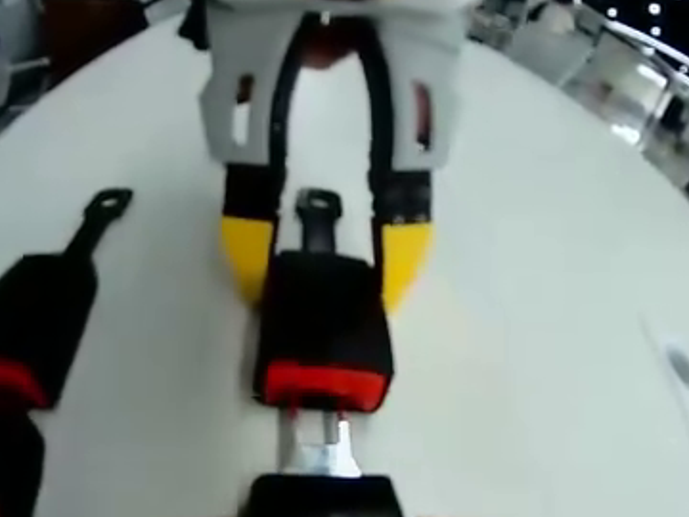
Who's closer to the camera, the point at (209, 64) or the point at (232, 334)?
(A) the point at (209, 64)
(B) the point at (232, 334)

B

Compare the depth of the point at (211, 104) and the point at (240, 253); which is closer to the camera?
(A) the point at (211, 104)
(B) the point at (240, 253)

A

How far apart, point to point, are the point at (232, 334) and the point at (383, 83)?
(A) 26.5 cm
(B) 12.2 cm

B

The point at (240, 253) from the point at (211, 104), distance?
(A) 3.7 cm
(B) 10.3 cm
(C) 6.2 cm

C

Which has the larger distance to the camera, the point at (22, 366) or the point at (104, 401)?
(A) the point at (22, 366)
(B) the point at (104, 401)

B

